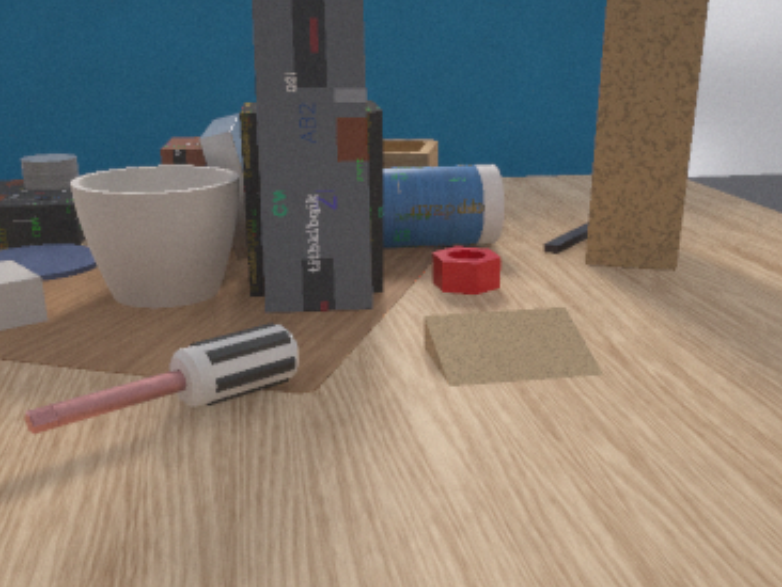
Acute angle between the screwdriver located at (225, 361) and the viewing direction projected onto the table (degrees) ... 48
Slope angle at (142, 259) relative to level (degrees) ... 75
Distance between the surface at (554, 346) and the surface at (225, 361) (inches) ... 6.6
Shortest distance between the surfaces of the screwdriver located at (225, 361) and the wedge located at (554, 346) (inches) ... 2.7
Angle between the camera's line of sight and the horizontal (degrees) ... 17
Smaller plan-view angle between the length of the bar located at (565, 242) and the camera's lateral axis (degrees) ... 57
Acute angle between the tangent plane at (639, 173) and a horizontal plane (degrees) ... 90
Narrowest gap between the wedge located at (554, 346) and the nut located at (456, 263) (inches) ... 3.3
